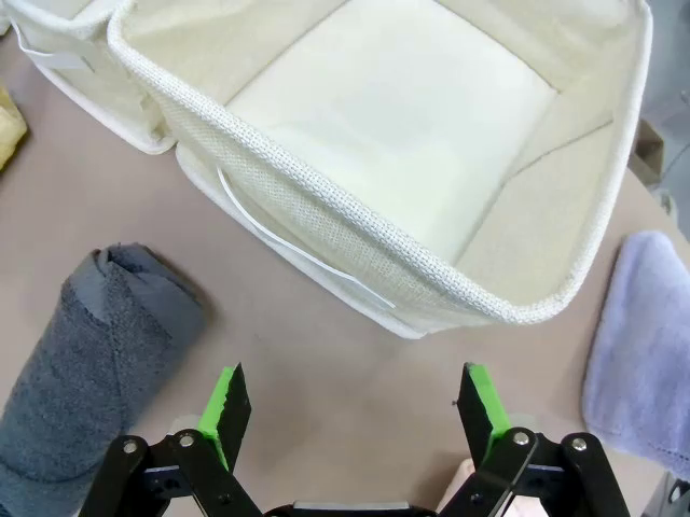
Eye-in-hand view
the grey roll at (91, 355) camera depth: 16.3 cm
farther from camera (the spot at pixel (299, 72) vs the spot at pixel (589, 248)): The spot at pixel (299, 72)
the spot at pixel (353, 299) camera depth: 24.7 cm
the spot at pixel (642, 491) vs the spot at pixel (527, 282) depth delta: 11.4 cm
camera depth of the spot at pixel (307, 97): 27.1 cm
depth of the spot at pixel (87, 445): 16.8 cm
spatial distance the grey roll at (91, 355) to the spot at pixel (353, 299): 15.7 cm
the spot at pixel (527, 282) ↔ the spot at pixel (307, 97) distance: 20.7 cm
